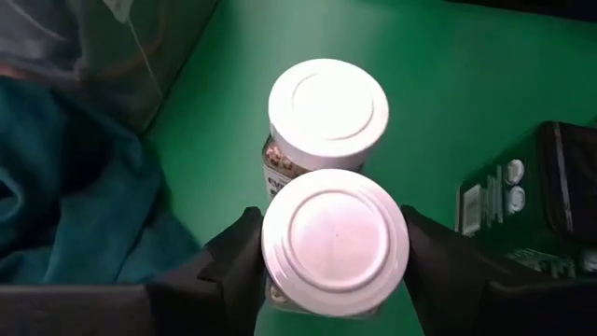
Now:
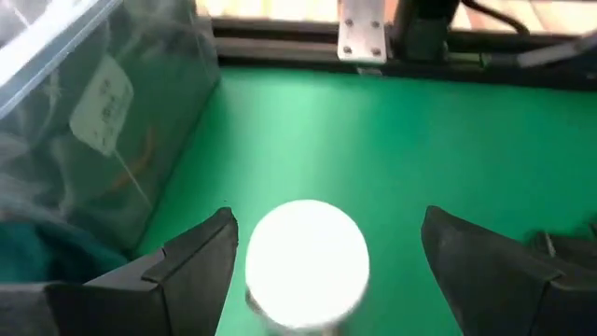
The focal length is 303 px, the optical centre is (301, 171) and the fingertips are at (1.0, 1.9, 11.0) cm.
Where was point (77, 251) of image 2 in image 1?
[90, 124]
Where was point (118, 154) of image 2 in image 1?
[132, 26]
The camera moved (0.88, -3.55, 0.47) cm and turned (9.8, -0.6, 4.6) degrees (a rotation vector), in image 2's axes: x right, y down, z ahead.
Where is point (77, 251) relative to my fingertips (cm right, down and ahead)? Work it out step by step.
Same point in image 1: (90, 124)
Lens distortion: small
Corrected for the turn = (90, 124) rotated by (-9.8, 0.6, -4.6) degrees = (95, 193)
Disparity in y = 193 − 251 = -58 px
Pixels from centre = 193 − 171 = 22 px
Depth = (focal length × move down − pixels from centre × move ahead) ÷ disparity = (303 × (-3.55) − 22 × 0.47) ÷ (-58) = (-1075.65 − 10.34) ÷ (-58) = -1085.99 ÷ (-58) = 18.7 cm
Right of the camera ≈ -14.0 cm
Down from the camera ≈ 5.0 cm
From the fingertips = (right, down, depth) − fingertips = (-14.0, 5.0, 18.7) − (1.0, 1.9, 11.0) = (-15.0, 3.1, 7.7) cm
Between the fingers? no
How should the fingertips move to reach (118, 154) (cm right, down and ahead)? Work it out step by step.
Same point in image 1: (132, 26)
Lens distortion: small
Corrected for the turn = (132, 26) rotated by (-9.8, 0.6, -4.6) degrees = (138, 99)
Disparity in y = 99 − 154 = -55 px
Pixels from centre = 99 − 171 = -72 px
Depth = (focal length × move down − pixels from centre × move ahead) ÷ disparity = (303 × (-3.55) − (-72) × 0.47) ÷ (-55) = (-1075.65 − (-33.84)) ÷ (-55) = -1041.81 ÷ (-55) = 18.9 cm
Right of the camera = (x − centre x) × depth ÷ focal length = (118 − 301) × 18.9 ÷ 303 = -11.4 cm
Down from the camera = (y − centre y) × depth ÷ focal length = (154 − 171) × 18.9 ÷ 303 = -1.1 cm
From the fingertips = (right, down, depth) − fingertips = (-11.4, -1.1, 18.9) − (1.0, 1.9, 11.0) = (-12.4, -3.0, 7.9) cm
Between the fingers? no
